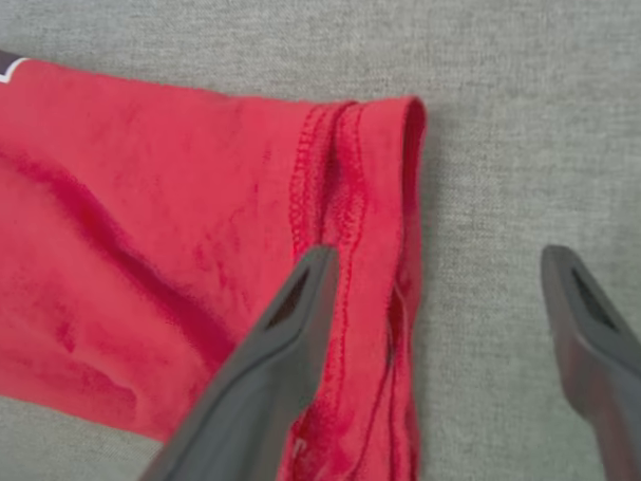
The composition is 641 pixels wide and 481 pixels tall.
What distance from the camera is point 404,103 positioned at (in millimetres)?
135

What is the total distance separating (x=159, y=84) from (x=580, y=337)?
14.9 cm

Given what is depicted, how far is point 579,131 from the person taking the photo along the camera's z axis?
0.421ft

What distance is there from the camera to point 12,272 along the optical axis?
202mm

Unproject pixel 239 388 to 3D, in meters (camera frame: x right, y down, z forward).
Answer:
(-0.011, 0.021, 0.078)

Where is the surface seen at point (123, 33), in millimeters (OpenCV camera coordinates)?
(-69, -74, 198)

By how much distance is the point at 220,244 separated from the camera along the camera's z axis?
6.36 inches

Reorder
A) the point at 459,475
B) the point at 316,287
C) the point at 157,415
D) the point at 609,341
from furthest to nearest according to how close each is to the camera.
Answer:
the point at 157,415, the point at 459,475, the point at 316,287, the point at 609,341

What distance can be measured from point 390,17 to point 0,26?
16.3 centimetres

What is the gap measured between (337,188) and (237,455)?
8.8 cm

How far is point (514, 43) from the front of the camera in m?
0.137

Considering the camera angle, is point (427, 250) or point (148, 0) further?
point (148, 0)

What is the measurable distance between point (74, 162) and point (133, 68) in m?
0.039

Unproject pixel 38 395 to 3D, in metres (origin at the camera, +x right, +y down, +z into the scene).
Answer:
(-0.101, 0.056, 0.212)

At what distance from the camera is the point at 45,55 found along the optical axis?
21.4 cm

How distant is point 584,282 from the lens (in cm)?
8.7

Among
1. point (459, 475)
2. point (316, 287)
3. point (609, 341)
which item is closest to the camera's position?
point (609, 341)

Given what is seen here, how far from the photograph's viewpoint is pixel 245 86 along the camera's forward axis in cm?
17.4

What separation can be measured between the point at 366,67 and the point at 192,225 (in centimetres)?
7.1

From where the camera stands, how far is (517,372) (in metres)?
0.137

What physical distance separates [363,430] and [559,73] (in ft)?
0.373

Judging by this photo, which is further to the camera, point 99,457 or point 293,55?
point 99,457
